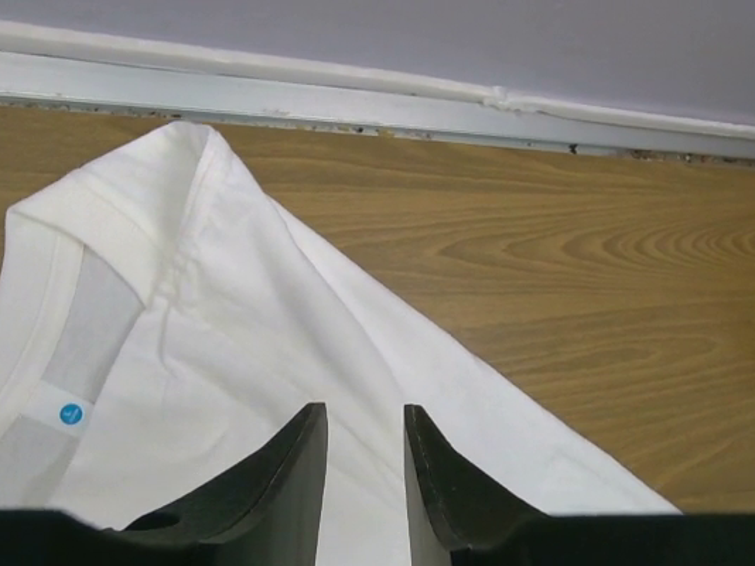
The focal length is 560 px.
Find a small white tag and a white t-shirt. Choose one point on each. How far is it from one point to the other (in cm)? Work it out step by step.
Small white tag: pixel (58, 409), depth ~ 23.1 cm
White t-shirt: pixel (171, 314), depth ~ 25.2 cm
Difference across the image ~ 5.7 cm
Depth difference = 25.2 - 23.1 = 2.1 cm
Distance = sqrt(difference across the image**2 + depth difference**2) = sqrt(5.7**2 + 2.1**2) = 6.1 cm
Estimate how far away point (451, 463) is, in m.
0.100
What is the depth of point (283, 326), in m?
0.274
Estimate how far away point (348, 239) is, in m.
0.293
